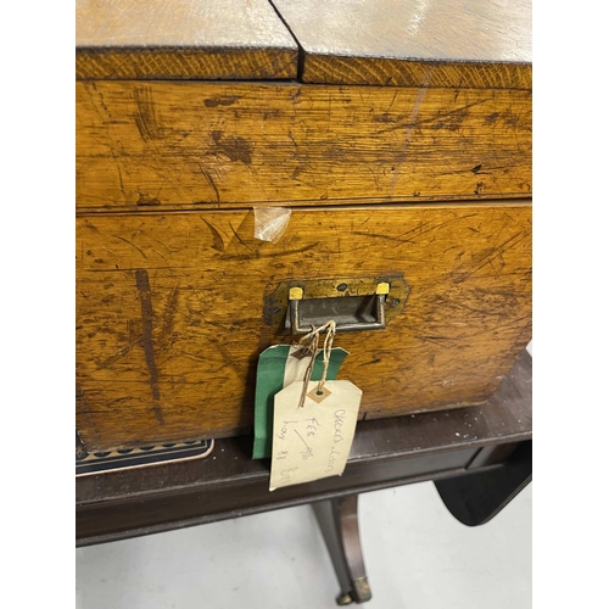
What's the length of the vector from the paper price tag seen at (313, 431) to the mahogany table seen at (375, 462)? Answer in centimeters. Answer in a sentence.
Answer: In the real scene, the paper price tag seen at (313, 431) and the mahogany table seen at (375, 462) are separated by 8.8 cm, point to point.
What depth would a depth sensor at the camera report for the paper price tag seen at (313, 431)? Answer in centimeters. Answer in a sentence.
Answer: The paper price tag seen at (313, 431) sits 58.2 cm from the camera.
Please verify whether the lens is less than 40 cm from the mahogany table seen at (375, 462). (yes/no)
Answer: no
